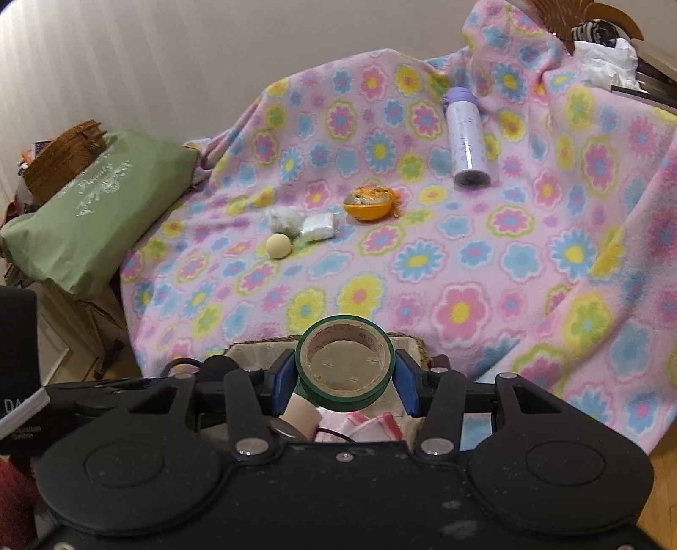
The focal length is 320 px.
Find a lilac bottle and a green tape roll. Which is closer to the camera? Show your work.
Lilac bottle: pixel (466, 134), depth ≈ 46.4 cm
Green tape roll: pixel (339, 327), depth ≈ 14.4 cm
Depths: 14.4 < 46.4
Answer: green tape roll
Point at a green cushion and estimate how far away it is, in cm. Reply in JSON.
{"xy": [76, 241], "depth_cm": 43.9}
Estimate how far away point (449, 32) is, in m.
0.459
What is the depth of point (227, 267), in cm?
50.6
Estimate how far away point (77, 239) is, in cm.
44.2
